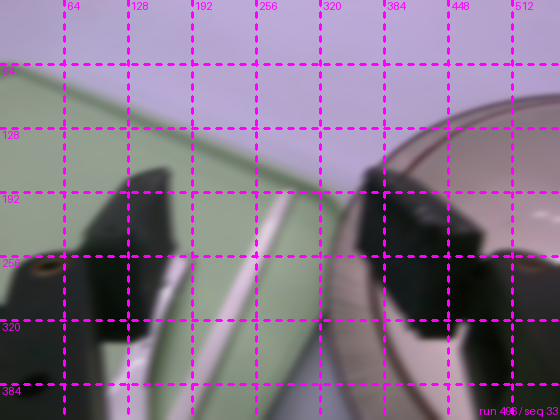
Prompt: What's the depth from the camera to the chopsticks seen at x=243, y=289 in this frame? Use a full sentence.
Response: The chopsticks seen at x=243, y=289 are at a depth of 19.2 centimetres.

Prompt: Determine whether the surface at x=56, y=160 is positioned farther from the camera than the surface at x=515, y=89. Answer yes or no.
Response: yes

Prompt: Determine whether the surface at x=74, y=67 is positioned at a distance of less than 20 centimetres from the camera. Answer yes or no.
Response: no

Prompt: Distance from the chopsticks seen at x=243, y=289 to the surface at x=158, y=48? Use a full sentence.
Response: The surface at x=158, y=48 and the chopsticks seen at x=243, y=289 are 22.2 centimetres apart.

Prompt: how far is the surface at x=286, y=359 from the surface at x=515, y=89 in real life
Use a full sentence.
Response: The estimated distance from the surface at x=286, y=359 to the surface at x=515, y=89 is 18.3 centimetres.

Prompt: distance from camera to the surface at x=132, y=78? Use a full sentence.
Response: In this image, the depth of the surface at x=132, y=78 is roughly 29.6 centimetres.

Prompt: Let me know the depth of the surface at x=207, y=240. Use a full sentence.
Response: The surface at x=207, y=240 sits 21.1 centimetres from the camera.

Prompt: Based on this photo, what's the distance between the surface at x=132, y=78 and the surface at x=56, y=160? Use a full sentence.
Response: distance from the surface at x=132, y=78 to the surface at x=56, y=160 is roughly 8.8 centimetres

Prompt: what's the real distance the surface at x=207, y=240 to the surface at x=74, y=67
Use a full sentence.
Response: The vector from the surface at x=207, y=240 to the surface at x=74, y=67 has a length of 23.3 centimetres.

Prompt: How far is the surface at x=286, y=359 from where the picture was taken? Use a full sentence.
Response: The estimated depth of the surface at x=286, y=359 from the camera is 17.3 centimetres.

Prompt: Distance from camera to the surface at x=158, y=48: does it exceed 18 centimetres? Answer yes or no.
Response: yes

